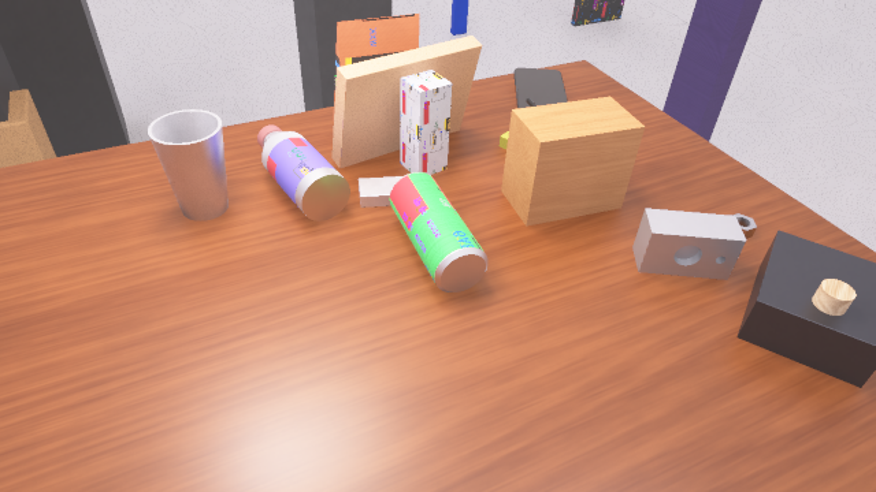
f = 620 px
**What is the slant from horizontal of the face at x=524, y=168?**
around 90 deg

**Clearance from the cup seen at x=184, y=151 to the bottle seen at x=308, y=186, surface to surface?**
around 0.05 m

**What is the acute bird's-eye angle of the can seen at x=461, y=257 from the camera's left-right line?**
around 68 deg

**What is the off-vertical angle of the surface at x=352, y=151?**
around 13 deg

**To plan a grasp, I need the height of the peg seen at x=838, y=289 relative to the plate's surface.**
around 0.02 m

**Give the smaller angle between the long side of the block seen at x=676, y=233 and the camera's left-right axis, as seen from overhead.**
around 5 deg

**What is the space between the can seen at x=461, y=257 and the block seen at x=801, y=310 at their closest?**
around 0.23 m

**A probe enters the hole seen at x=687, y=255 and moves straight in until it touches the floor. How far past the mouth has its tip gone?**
around 0.01 m

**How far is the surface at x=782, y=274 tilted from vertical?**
around 90 deg

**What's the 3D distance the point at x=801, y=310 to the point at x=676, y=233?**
around 0.12 m

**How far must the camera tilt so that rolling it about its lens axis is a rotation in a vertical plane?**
around 41 deg

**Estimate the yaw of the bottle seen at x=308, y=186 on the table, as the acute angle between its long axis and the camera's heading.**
around 37 deg

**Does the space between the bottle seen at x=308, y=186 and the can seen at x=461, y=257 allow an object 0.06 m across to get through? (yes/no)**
no

